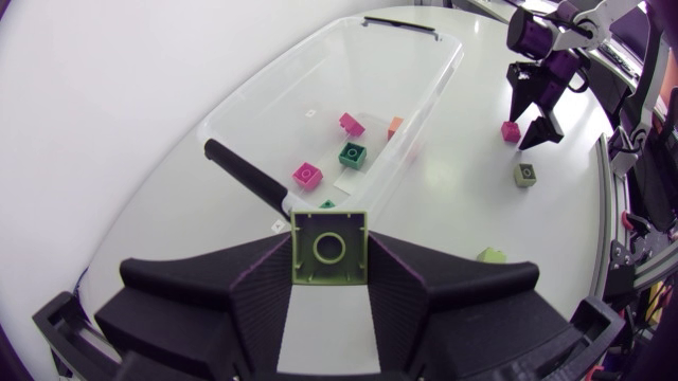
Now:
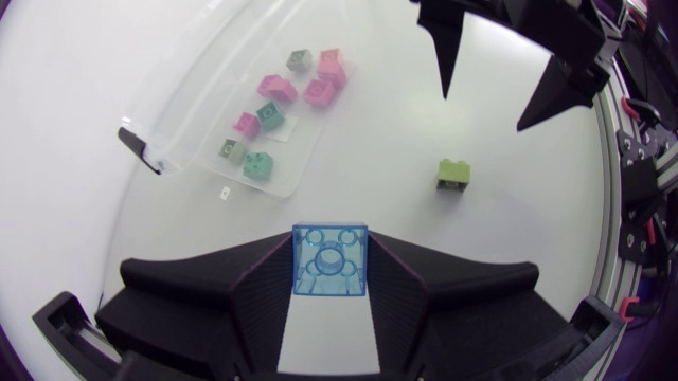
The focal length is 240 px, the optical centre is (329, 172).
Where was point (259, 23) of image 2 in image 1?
[416, 111]
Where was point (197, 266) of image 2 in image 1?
on the gripper
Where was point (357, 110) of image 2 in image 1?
[423, 186]
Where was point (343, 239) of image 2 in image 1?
moved
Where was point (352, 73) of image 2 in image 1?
[421, 148]
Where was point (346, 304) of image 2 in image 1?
hidden
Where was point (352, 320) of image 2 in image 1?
hidden
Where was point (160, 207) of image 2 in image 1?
[190, 214]
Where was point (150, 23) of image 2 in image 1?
[223, 17]
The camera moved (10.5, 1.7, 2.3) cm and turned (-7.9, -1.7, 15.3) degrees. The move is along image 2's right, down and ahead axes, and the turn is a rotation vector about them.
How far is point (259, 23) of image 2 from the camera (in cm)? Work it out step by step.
In image 1: (416, 111)
Lens distortion: too large to triangulate
Depth by eye: about 14.1 cm
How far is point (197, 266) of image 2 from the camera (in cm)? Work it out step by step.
In image 1: it moves with the camera, so can't triangulate
Depth by eye: about 5.0 cm
